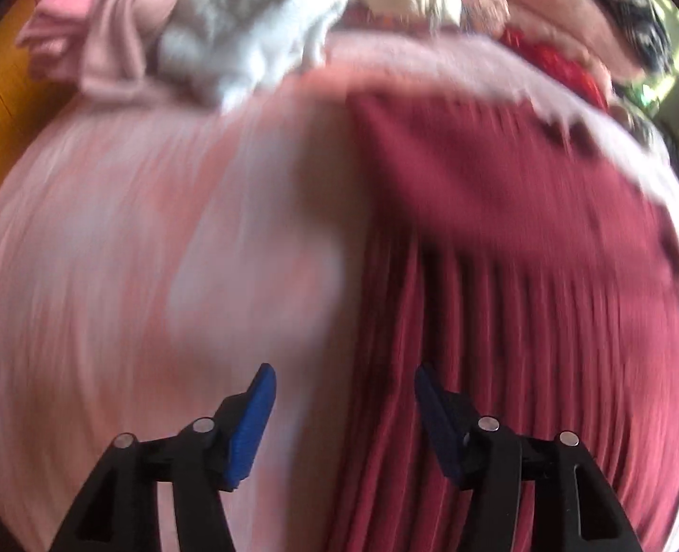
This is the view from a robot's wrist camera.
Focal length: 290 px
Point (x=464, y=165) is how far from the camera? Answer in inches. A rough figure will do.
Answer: 7in
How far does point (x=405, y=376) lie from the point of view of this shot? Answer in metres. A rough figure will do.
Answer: 0.13m
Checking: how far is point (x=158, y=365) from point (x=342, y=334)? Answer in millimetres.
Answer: 104mm
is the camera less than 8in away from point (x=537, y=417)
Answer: yes
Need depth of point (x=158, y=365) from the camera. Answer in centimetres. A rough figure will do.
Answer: 13cm
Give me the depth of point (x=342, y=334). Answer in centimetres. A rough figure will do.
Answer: 15cm
